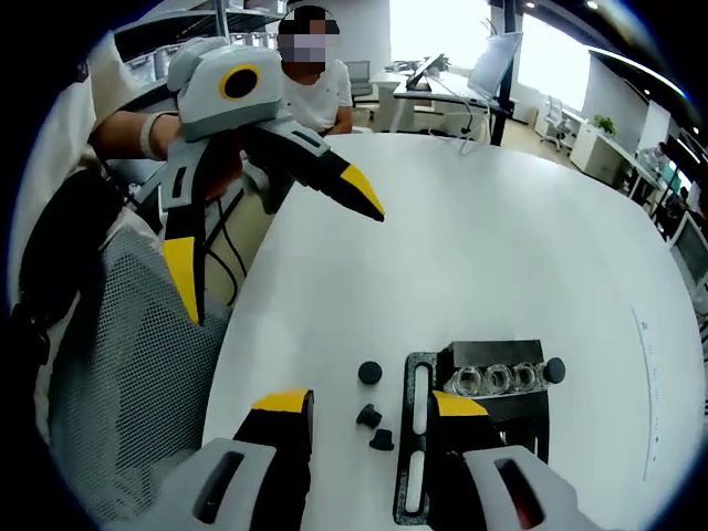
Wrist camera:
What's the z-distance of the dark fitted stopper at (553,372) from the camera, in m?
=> about 0.106 m
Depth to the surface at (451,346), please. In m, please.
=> about 0.148 m
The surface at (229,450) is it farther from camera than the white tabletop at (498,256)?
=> no
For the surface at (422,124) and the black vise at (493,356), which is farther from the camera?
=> the surface at (422,124)
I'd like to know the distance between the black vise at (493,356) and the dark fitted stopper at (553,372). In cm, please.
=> about 4.7 cm
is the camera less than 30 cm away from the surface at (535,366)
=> yes
